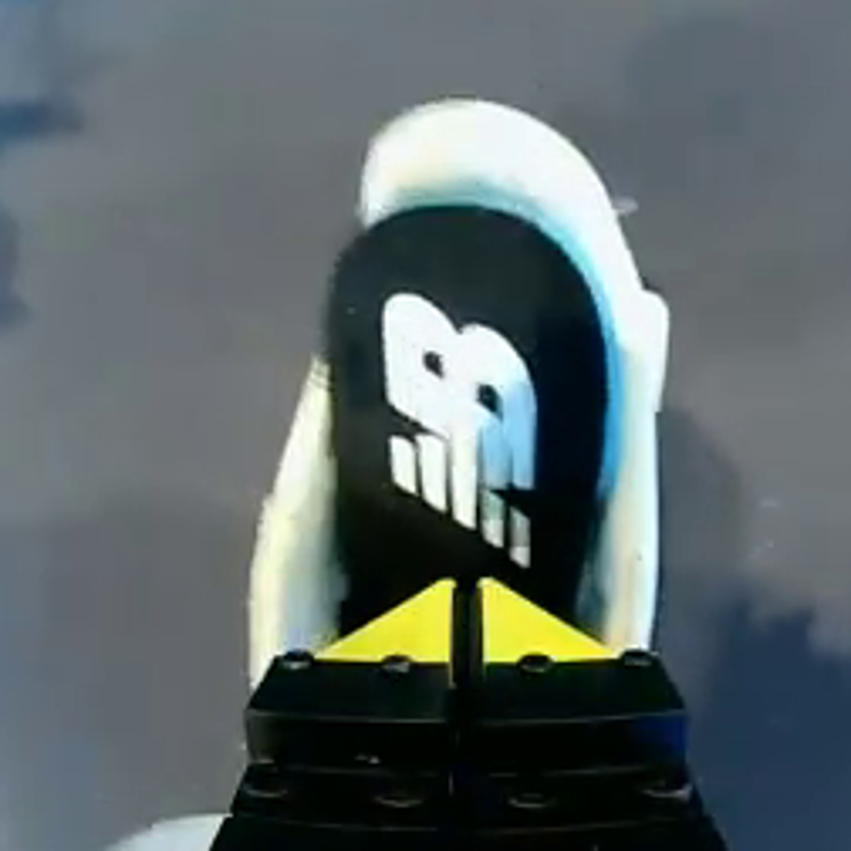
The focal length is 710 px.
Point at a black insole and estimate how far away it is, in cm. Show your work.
Location: (464, 322)
Edge pixels: (332, 422), (605, 406)
Apparent size = √((605 - 332)² + (422 - 406)²) = 273 px
Real size ≈ 5.2 cm
Depth = focal length · real size / apparent size = 710 · 5.2 / 273 = 13.5 cm
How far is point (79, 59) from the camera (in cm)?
28.3
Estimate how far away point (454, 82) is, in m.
0.255
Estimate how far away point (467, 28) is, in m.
0.260
